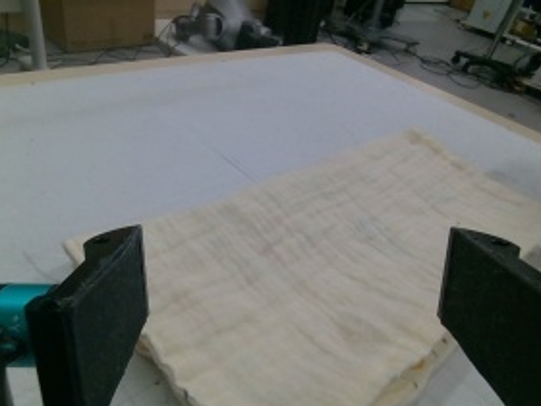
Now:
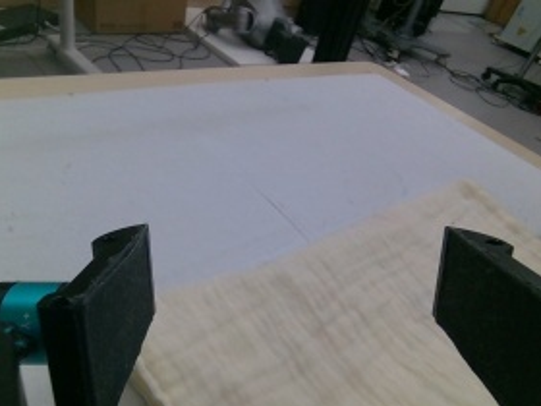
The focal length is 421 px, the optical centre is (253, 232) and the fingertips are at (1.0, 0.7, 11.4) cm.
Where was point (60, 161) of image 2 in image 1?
[24, 137]
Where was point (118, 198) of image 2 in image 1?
[80, 163]
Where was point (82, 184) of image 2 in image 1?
[45, 155]
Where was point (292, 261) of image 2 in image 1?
[239, 195]
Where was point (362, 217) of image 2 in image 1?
[310, 161]
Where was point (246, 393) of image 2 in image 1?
[197, 298]
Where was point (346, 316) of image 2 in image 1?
[292, 237]
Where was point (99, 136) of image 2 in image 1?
[61, 116]
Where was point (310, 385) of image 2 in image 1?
[258, 293]
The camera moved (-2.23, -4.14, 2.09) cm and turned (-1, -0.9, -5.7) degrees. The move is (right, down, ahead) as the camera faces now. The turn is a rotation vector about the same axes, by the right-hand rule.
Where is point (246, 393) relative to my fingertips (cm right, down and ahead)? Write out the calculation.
Same point in image 1: (197, 298)
Lens distortion: small
Corrected for the turn = (197, 298) rotated by (1, 0.9, 5.7) degrees = (198, 285)
Disparity in y = 285 - 393 = -108 px
Pixels from centre = 285 - 232 = 53 px
Depth = (focal length · move down - pixels from centre · move ahead) / disparity = (421 · (-4.14) - 53 · 2.09) / (-108) = (-1742.94 - 110.77) / (-108) = -1853.71 / (-108) = 17.2 cm
Right of the camera = (x - centre x) · depth / focal length = (246 - 253) · 17.2 / 421 = -0.3 cm
Down from the camera = (y - centre y) · depth / focal length = (393 - 232) · 17.2 / 421 = 6.6 cm
Offset = (right, down, depth) - fingertips = (-0.3, 6.6, 17.2) - (1.0, 0.7, 11.4) = (-1.3, 5.9, 5.8) cm
Between the fingers? no
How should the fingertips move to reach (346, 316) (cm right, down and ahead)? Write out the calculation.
Same point in image 1: (292, 237)
Lens distortion: small
Corrected for the turn = (292, 237) rotated by (1, 0.9, 5.7) degrees = (298, 234)
Disparity in y = 234 - 316 = -82 px
Pixels from centre = 234 - 232 = 2 px
Depth = (focal length · move down - pixels from centre · move ahead) / disparity = (421 · (-4.14) - 2 · 2.09) / (-82) = (-1742.94 - 4.18) / (-82) = -1747.12 / (-82) = 21.3 cm
Right of the camera = (x - centre x) · depth / focal length = (346 - 253) · 21.3 / 421 = 4.7 cm
Down from the camera = (y - centre y) · depth / focal length = (316 - 232) · 21.3 / 421 = 4.2 cm
Offset = (right, down, depth) - fingertips = (4.7, 4.2, 21.3) - (1.0, 0.7, 11.4) = (3.7, 3.5, 9.9) cm
Between the fingers? no
